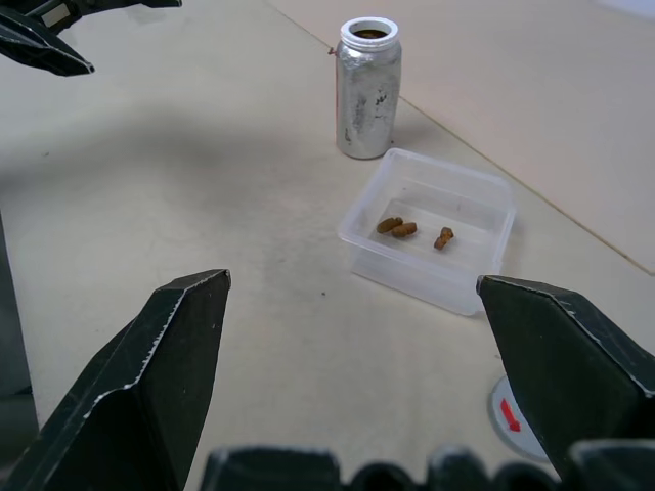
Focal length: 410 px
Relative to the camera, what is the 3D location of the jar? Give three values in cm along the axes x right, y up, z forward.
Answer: (3.6, 12.7, 32.7)
